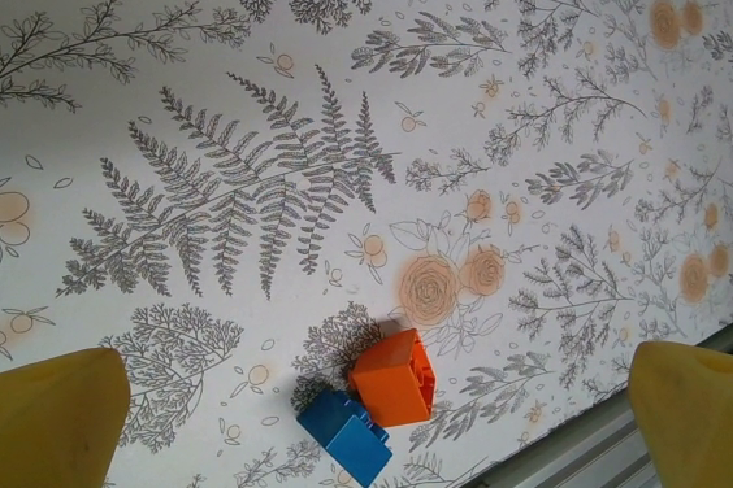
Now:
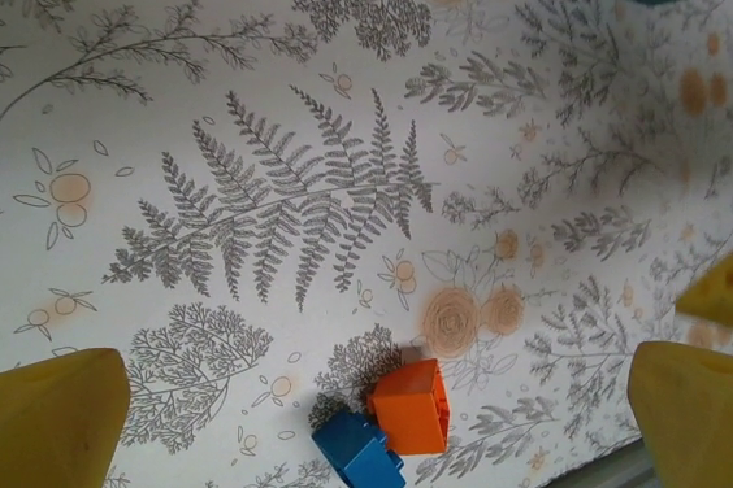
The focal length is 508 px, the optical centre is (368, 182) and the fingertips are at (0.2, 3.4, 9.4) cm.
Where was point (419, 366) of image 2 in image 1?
[398, 338]
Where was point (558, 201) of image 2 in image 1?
[529, 155]
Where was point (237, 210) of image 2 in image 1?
[188, 207]
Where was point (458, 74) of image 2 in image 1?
[407, 38]
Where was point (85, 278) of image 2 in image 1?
[37, 294]
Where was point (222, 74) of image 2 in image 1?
[153, 70]
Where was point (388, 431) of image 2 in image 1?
[371, 406]
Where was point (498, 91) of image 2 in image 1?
[452, 50]
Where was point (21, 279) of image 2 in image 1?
out of view
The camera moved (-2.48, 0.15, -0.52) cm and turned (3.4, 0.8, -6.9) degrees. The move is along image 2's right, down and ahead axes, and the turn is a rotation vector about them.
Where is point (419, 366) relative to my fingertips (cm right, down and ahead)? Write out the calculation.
In image 1: (398, 338)
Lens distortion: small
Without the rotation = (398, 338) rotated by (-3.4, -0.8, 6.9) degrees = (370, 374)
Parallax in x = 370 - 419 = -49 px
Pixels from centre = 370 - 368 = 2 px
Depth = (focal length · move right - pixels from centre · move ahead) / parallax = (508 · (-2.48) - 2 · (-0.52)) / (-49) = (-1259.84 - (-1.04)) / (-49) = -1258.8 / (-49) = 25.7 cm
Right of the camera = (x - centre x) · depth / focal length = (419 - 368) · 25.7 / 508 = 2.6 cm
Down from the camera = (y - centre y) · depth / focal length = (366 - 182) · 25.7 / 508 = 9.3 cm
Offset = (right, down, depth) - fingertips = (2.6, 9.3, 25.7) - (0.2, 3.4, 9.4) = (2.4, 5.9, 16.3) cm
Would the fingertips close on that exact spot? no
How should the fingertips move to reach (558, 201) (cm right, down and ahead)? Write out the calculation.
In image 1: (529, 155)
Lens distortion: small
Without the rotation = (529, 155) rotated by (-3.4, -0.8, 6.9) degrees = (521, 204)
Parallax in x = 521 - 558 = -37 px
Pixels from centre = 521 - 368 = 153 px
Depth = (focal length · move right - pixels from centre · move ahead) / parallax = (508 · (-2.48) - 153 · (-0.52)) / (-37) = (-1259.84 - (-79.56)) / (-37) = -1180.28 / (-37) = 31.9 cm
Right of the camera = (x - centre x) · depth / focal length = (558 - 368) · 31.9 / 508 = 11.9 cm
Down from the camera = (y - centre y) · depth / focal length = (201 - 182) · 31.9 / 508 = 1.2 cm
Offset = (right, down, depth) - fingertips = (11.9, 1.2, 31.9) - (0.2, 3.4, 9.4) = (11.7, -2.2, 22.5) cm
Would the fingertips close on that exact spot? no
